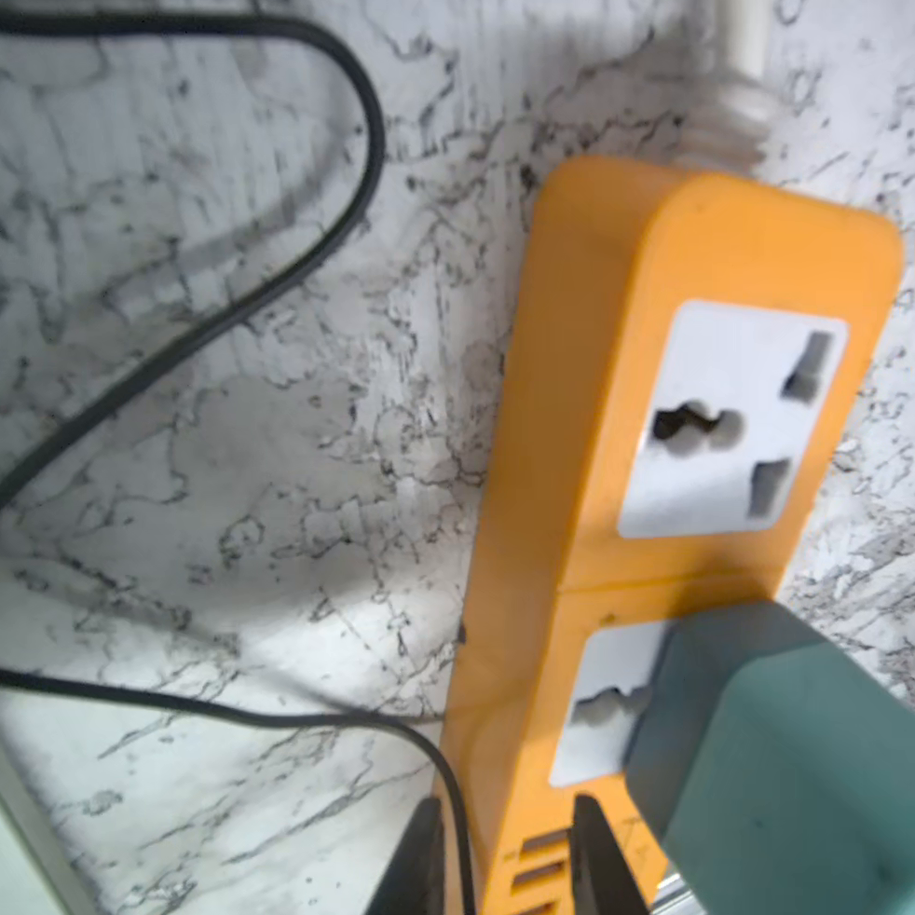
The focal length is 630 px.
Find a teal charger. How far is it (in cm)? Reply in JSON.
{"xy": [817, 826], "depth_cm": 8.1}
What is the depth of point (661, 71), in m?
0.092
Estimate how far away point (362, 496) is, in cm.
10.4
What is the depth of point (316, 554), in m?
0.106
